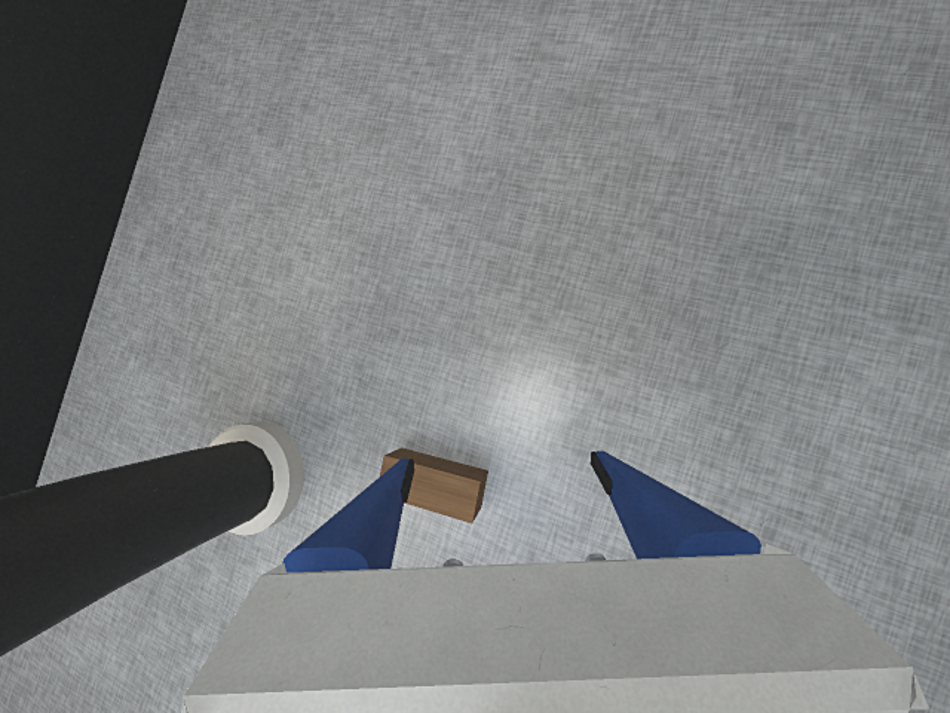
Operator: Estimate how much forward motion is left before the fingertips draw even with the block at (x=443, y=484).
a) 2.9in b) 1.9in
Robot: a) 2.9in
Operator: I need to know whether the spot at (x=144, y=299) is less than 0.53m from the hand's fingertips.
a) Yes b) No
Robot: a) Yes
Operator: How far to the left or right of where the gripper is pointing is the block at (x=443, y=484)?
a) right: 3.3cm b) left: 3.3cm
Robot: b) left: 3.3cm
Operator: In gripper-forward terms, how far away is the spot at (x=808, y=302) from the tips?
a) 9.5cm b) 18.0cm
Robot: a) 9.5cm
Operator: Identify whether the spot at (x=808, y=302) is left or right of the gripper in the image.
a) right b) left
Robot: a) right
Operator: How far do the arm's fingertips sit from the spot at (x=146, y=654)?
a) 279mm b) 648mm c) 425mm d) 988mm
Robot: c) 425mm
